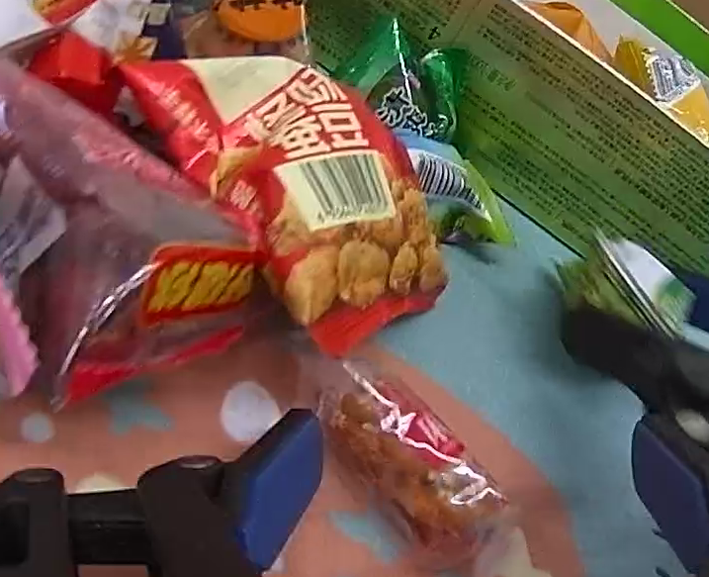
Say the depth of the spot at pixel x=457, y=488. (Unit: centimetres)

~17 cm

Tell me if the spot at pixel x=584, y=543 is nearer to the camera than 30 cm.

Yep

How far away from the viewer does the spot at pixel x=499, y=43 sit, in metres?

~0.25 m

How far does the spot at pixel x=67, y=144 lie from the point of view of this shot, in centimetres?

~13 cm

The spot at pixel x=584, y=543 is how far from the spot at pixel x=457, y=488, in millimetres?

~48 mm

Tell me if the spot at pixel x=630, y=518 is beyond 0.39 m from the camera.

Nope

